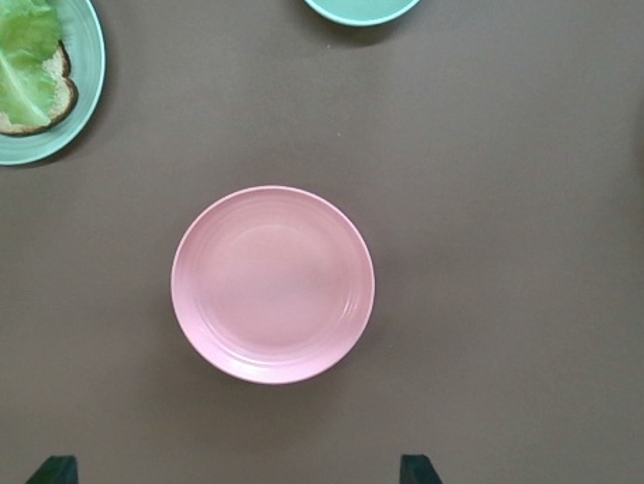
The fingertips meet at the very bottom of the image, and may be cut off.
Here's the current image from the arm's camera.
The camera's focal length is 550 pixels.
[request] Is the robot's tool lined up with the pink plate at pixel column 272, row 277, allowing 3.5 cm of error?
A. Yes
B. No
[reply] A.
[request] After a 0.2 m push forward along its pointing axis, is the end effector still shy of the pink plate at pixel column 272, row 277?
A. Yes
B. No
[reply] A.
